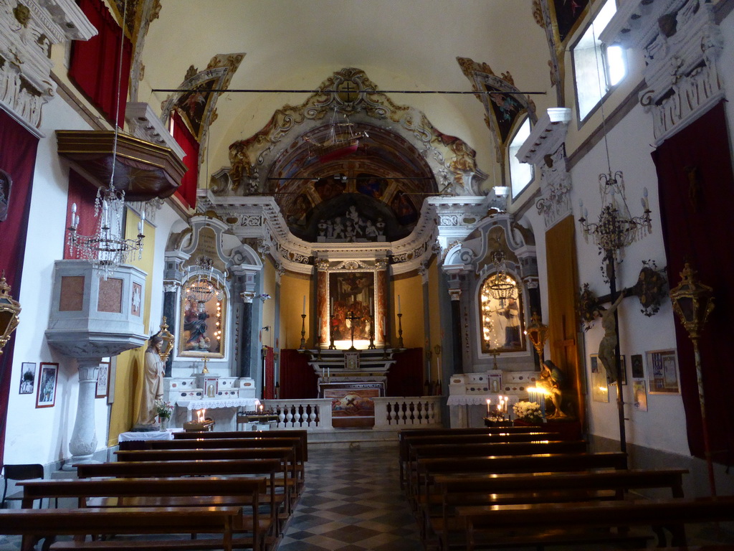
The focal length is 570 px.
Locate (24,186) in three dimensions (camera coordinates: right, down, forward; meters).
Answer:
(-3.98, -1.04, 6.58)

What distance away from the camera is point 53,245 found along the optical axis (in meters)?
7.30

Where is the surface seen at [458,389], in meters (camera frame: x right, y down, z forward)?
(2.18, 2.73, 13.53)

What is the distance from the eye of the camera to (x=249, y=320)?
14.5m

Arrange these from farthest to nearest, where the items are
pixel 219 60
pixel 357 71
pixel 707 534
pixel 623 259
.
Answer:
pixel 357 71 > pixel 219 60 > pixel 623 259 > pixel 707 534

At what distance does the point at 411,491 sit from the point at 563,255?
5500mm

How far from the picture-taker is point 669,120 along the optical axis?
6770 millimetres

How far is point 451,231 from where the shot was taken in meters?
15.5

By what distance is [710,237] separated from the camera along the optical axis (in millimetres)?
6023

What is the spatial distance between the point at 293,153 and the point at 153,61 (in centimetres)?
631

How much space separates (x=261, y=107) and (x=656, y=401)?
12385mm

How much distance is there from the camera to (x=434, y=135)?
624 inches

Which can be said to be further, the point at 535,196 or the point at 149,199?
the point at 535,196

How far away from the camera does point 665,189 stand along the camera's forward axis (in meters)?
6.89

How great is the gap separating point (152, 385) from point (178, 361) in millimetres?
3108

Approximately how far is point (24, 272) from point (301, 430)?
420cm

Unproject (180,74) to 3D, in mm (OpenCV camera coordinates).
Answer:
(-3920, -4222, 11953)

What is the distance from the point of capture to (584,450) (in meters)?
6.17

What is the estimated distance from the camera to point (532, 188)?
12391 mm

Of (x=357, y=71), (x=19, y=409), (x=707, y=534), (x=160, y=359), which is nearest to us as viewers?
(x=707, y=534)

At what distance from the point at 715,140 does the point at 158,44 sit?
31.1 feet

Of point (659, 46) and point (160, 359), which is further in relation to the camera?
point (160, 359)

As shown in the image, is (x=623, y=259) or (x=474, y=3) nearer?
(x=623, y=259)
